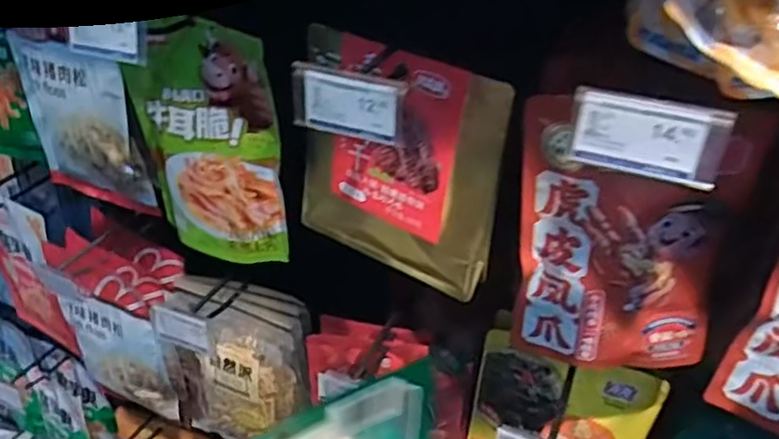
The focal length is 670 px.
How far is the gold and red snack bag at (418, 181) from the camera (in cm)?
57.7
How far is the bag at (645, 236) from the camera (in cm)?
52.0
